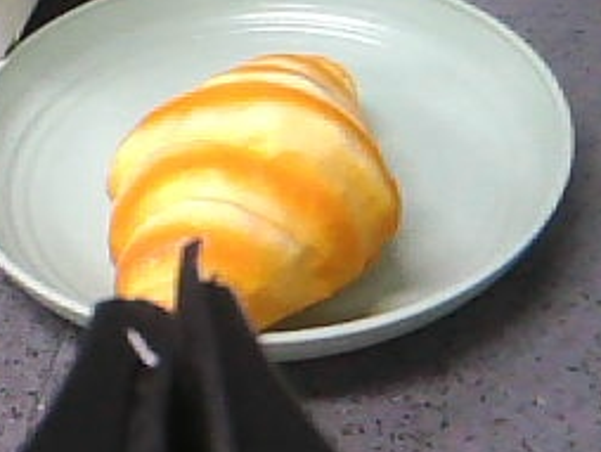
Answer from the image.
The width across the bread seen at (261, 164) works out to 7.6 centimeters.
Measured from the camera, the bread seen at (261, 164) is 30.2 centimeters away.
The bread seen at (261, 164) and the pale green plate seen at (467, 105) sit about 12.5 centimeters from each other.
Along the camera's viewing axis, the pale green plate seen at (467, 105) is 39.7 centimeters out.
